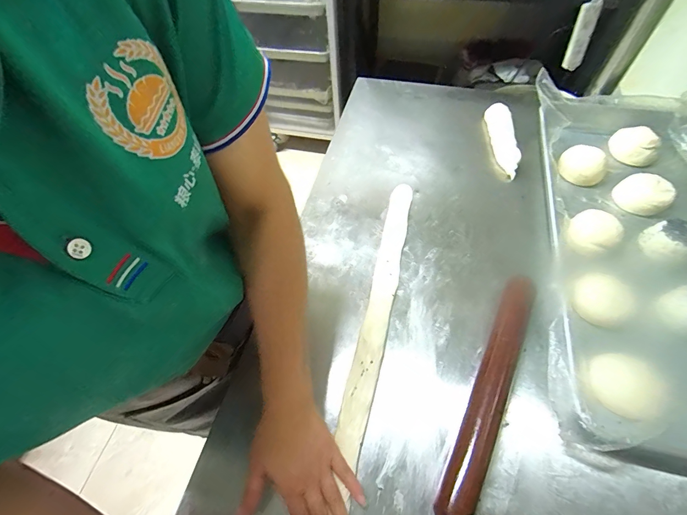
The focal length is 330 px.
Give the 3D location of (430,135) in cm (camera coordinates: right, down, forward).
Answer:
(18.2, -25.4, 70.3)

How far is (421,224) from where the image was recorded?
580mm

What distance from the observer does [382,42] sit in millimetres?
2000

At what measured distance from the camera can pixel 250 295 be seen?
0.34 meters

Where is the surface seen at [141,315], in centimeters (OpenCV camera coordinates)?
(-12.6, 3.6, 20.7)

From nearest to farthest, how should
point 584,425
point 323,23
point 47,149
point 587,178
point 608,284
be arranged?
point 47,149 < point 584,425 < point 608,284 < point 587,178 < point 323,23

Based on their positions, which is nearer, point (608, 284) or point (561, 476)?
point (561, 476)

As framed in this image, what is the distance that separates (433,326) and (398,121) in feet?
1.58

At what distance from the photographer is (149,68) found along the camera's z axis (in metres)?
0.17

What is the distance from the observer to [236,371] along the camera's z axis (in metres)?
0.49

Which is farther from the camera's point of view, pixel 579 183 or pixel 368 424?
pixel 579 183

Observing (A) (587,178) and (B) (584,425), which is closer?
(B) (584,425)

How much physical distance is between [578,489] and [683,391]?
18.9 cm

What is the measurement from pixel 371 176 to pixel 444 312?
0.30 meters

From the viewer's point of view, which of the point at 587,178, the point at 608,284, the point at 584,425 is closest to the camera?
the point at 584,425

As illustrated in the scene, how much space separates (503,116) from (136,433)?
146.0 cm

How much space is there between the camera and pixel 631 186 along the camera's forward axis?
0.55m

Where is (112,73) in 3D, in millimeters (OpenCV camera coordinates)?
(-111, -89, 162)

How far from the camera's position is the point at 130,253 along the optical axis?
190 mm

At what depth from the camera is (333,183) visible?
628 millimetres

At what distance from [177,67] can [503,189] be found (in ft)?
1.89

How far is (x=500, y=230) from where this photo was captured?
0.57 metres

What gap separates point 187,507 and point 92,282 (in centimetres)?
33.3
